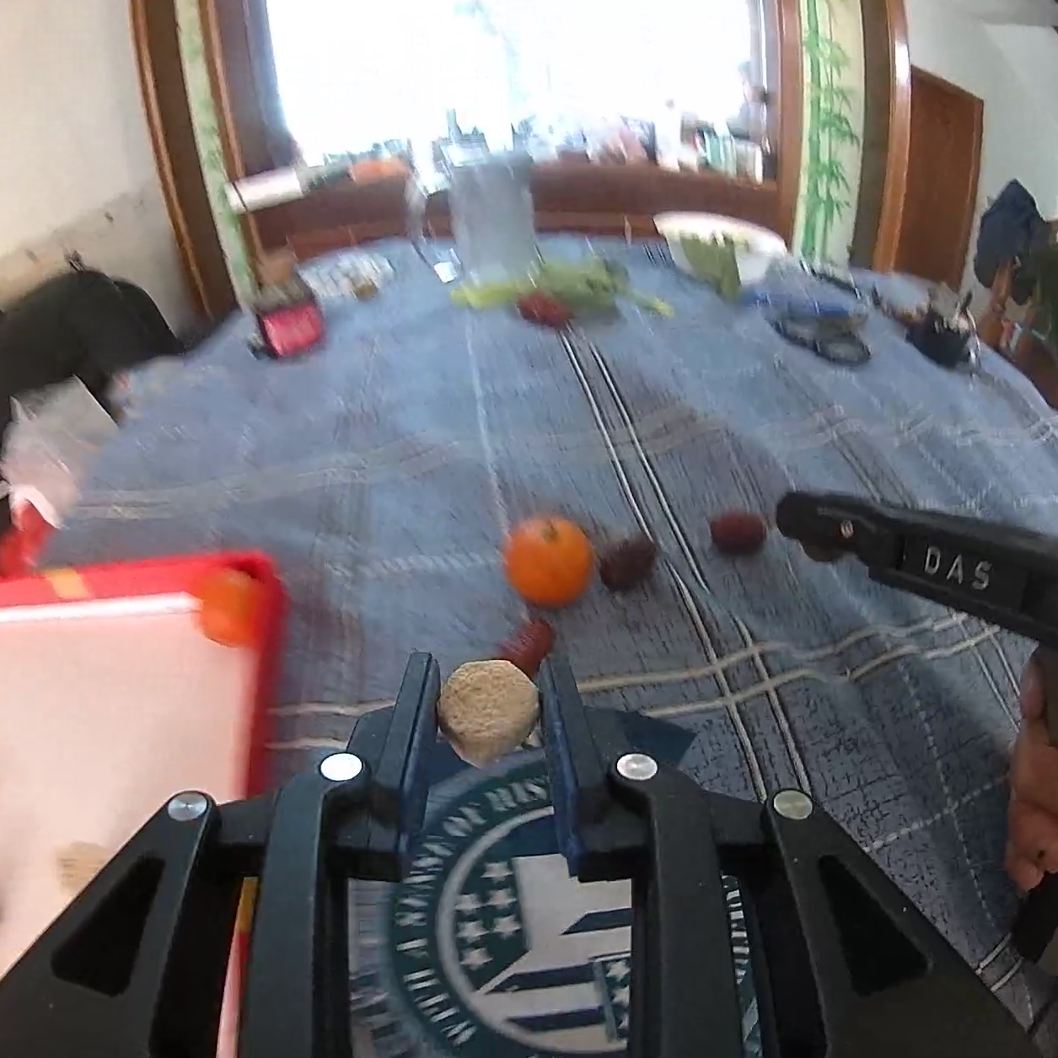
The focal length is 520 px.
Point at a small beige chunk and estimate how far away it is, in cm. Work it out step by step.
Position in the image: (486, 703)
Opposite edges: (451, 674), (521, 744)
Size in pixels = sqrt((521 - 451)^2 + (744 - 674)^2) = 99 px
Physical size ≈ 2.3 cm
Distance = focal length * physical size / size in pixels = 520 * 2.3 / 99 = 12.1 cm
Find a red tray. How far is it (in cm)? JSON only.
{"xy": [79, 734], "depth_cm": 16.3}
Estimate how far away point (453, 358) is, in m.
0.374
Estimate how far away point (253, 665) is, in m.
0.166
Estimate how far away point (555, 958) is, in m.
0.114
